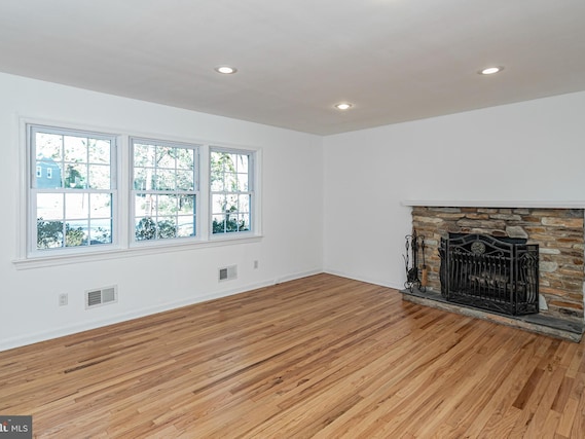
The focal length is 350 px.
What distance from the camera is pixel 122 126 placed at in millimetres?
3902

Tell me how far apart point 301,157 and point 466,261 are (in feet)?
9.97

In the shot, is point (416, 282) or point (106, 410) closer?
point (106, 410)

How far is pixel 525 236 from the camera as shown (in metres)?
4.01

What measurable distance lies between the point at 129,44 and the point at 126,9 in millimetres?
513

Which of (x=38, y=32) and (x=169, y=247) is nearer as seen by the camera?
(x=38, y=32)

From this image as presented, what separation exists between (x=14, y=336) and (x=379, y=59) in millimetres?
4108

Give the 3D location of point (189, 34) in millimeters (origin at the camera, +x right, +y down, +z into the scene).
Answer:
(-712, -1281, 2387)

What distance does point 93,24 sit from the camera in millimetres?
2240

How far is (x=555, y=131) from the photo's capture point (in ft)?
12.6

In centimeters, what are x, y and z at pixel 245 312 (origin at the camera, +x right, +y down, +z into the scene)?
(-59, 114, 427)

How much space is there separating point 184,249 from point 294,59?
2.80m

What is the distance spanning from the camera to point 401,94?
3706 mm

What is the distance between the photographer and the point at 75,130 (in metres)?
3.60

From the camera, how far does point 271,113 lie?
4.60m

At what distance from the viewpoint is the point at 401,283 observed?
208 inches

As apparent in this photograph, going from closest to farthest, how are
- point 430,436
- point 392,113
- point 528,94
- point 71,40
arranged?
point 430,436 → point 71,40 → point 528,94 → point 392,113

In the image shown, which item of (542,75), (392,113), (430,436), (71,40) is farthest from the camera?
(392,113)

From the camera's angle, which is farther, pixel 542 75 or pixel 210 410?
pixel 542 75

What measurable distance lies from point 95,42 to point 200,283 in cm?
306

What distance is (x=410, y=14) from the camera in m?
2.12

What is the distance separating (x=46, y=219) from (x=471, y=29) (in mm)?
4091

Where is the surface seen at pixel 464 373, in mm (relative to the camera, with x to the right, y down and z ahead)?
(1390, 1248, 2810)
